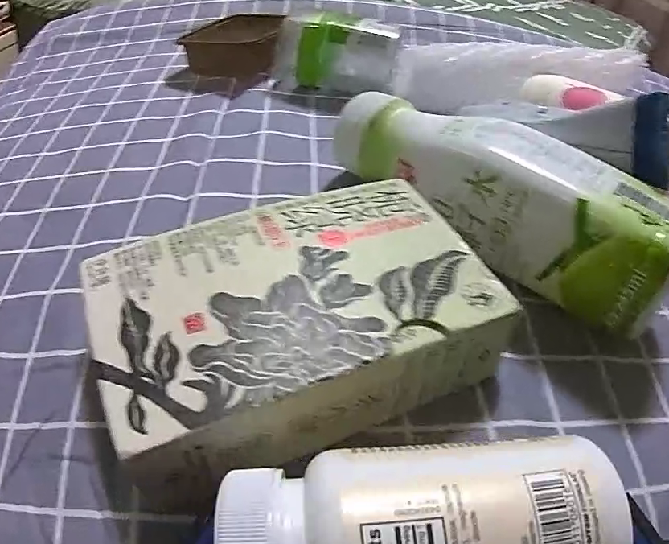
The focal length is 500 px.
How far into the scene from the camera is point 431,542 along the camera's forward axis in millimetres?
76

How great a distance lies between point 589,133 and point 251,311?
15.0cm

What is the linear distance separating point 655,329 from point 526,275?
2.76 inches

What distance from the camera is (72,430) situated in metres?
0.131

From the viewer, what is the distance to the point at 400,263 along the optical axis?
0.483 ft

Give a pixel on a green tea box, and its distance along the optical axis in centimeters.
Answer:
(288, 319), 12.7 centimeters

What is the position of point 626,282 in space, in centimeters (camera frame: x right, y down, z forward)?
(9.6, 0.0, 14.4)

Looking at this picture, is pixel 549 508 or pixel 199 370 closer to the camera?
pixel 549 508

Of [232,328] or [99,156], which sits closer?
[232,328]

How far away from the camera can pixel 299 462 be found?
0.130m

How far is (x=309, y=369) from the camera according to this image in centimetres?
11.6

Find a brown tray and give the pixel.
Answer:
[228,42]

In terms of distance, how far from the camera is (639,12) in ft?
7.021

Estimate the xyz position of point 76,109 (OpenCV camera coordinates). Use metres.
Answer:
(-0.168, -0.112, 0.280)

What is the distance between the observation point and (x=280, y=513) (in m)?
0.086

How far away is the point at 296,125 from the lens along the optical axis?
0.862 ft

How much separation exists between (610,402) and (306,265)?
0.381 feet

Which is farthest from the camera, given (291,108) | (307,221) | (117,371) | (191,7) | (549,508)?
(191,7)

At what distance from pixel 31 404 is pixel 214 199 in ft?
0.368

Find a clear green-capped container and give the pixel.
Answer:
(337, 54)
